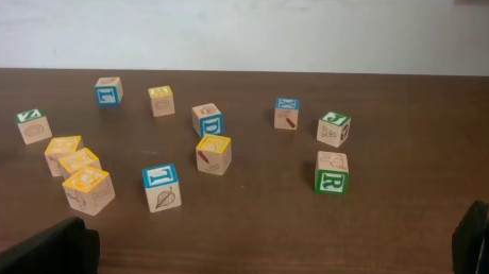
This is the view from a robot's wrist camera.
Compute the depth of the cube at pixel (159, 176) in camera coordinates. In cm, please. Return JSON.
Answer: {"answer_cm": 32.4}
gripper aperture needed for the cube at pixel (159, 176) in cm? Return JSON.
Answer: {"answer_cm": 2.8}
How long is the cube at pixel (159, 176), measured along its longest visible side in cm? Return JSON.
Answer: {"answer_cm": 4.1}
